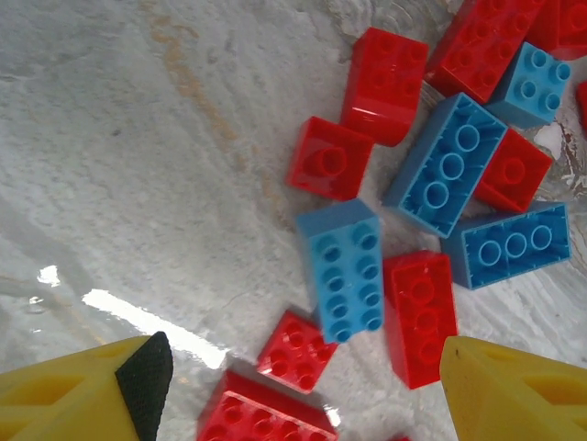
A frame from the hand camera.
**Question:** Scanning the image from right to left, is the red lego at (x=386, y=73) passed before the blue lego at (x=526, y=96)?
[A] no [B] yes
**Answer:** [A]

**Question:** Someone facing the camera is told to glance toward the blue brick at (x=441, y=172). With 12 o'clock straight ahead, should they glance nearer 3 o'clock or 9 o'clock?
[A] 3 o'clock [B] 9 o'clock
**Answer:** [B]

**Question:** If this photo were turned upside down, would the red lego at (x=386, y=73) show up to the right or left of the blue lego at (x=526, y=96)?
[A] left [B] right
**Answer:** [B]

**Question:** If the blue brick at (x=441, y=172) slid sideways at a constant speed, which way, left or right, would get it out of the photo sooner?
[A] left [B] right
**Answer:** [B]

